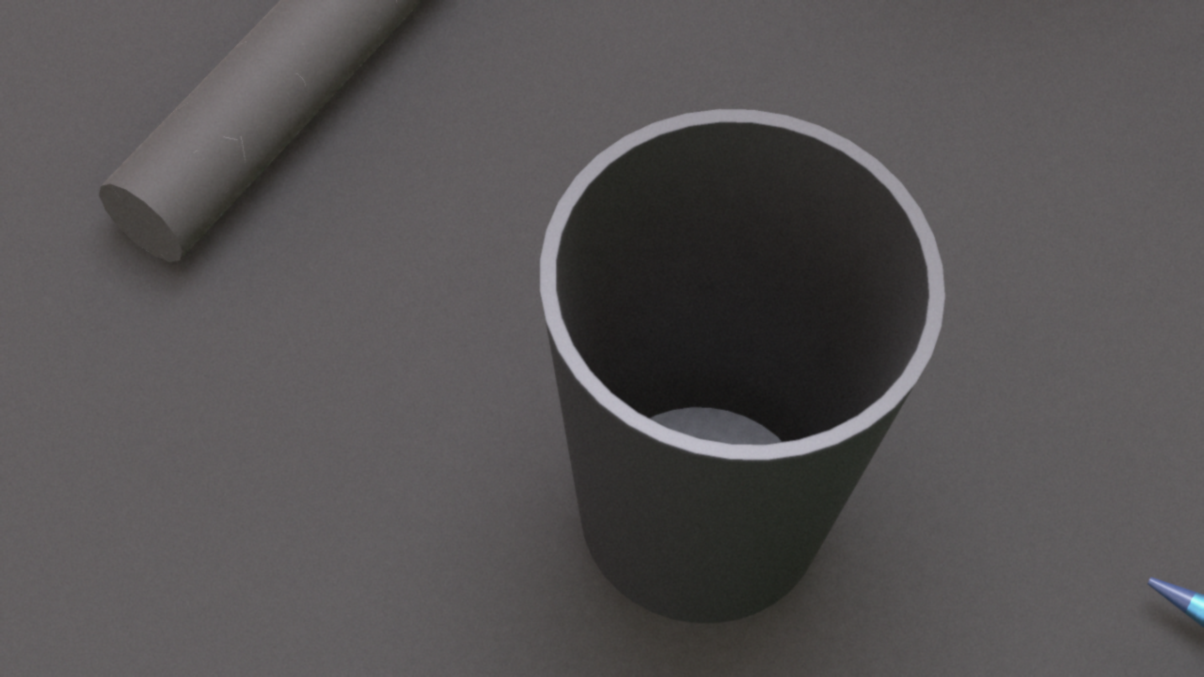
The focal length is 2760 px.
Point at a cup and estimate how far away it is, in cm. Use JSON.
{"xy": [732, 343], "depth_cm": 61.5}
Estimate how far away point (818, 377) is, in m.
0.605
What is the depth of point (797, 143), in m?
0.556
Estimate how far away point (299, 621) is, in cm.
61.0
